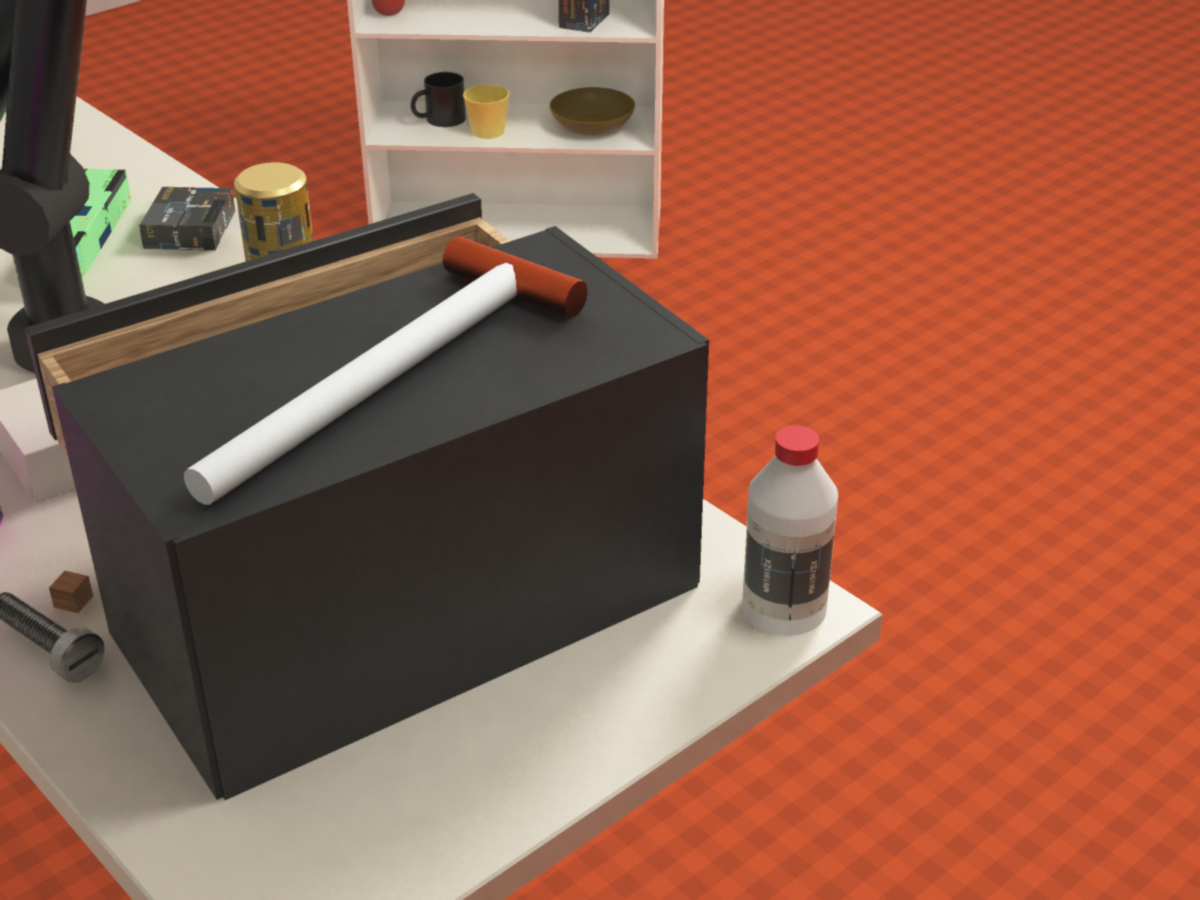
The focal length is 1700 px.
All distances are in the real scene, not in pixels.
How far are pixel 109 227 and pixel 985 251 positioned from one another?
2.02 metres

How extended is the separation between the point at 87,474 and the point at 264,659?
17.7 cm

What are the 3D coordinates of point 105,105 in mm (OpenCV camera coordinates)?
(-1128, -786, 3884)

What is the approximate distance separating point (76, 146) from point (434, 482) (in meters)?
1.02

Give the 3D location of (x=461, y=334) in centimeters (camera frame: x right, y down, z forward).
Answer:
(-9.5, -8.0, 117.3)

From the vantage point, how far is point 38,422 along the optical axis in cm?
138.4

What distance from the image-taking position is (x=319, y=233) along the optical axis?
3.39 m

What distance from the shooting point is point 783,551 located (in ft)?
3.93

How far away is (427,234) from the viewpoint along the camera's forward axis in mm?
1346

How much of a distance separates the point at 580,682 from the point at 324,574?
8.95 inches

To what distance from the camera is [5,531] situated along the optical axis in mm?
1347

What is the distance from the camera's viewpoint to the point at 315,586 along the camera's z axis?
1.07 m

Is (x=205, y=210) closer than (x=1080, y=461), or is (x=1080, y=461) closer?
(x=205, y=210)

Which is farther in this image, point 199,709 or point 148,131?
point 148,131

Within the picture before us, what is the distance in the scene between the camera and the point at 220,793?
1115mm

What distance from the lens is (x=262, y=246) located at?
1.58m

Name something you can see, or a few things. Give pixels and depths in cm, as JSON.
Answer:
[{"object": "box", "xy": [187, 218], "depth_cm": 171.0}, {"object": "bolt", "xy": [62, 644], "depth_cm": 118.7}]

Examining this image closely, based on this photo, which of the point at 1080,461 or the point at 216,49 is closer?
the point at 1080,461
